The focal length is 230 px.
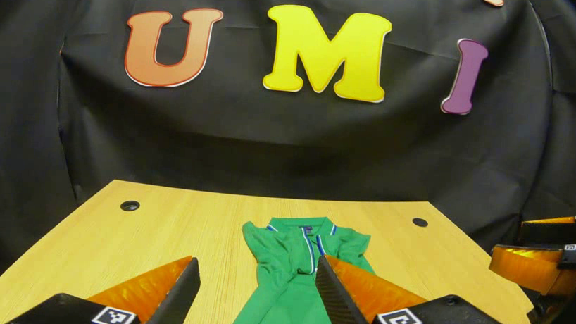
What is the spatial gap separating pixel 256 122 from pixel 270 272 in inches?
16.41

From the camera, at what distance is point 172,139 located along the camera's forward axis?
583 millimetres

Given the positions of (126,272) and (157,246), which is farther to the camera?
(157,246)

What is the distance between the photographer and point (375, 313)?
0.077 m

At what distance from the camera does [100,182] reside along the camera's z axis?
1.981 ft

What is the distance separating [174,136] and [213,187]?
0.212 meters

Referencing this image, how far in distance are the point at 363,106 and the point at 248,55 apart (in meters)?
0.344

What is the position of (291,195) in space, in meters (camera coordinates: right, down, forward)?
(0.011, 0.119, 0.698)

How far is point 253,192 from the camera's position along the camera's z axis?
68.3 centimetres

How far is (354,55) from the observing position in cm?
51.2

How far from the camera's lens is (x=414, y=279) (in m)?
0.357

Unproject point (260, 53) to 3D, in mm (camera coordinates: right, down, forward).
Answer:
(-62, -318, 515)

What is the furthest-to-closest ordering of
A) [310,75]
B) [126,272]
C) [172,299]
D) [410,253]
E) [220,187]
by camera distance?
[220,187] → [310,75] → [410,253] → [126,272] → [172,299]

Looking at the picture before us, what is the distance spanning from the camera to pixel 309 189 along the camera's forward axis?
27.27 inches

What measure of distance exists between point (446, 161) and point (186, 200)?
82.5 cm

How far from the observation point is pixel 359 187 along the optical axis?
0.701m

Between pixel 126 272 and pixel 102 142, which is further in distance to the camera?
pixel 102 142

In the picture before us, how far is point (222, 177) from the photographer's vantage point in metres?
0.650

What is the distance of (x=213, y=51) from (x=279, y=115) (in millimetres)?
268

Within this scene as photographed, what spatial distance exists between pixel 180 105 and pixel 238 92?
165 mm

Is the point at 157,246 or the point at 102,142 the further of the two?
the point at 102,142

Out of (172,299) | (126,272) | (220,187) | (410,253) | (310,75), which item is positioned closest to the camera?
(172,299)

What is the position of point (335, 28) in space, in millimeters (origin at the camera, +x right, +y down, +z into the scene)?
(136, -387, 481)
